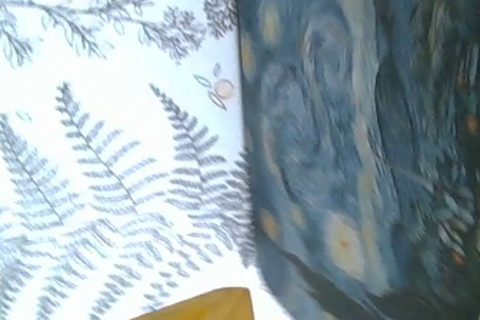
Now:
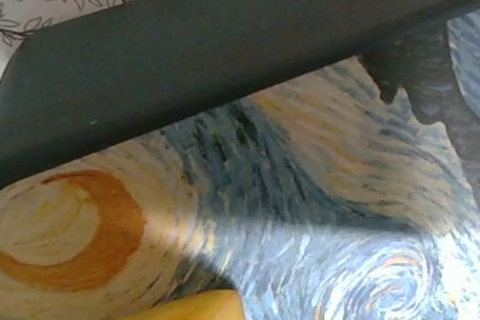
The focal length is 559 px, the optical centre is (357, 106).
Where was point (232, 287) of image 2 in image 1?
moved
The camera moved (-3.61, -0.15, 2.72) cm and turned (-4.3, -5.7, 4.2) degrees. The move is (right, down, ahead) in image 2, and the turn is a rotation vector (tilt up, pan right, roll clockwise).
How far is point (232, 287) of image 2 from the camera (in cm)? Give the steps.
Match in image 1: it moved, so can't triangulate
Estimated depth ~ 9.1 cm
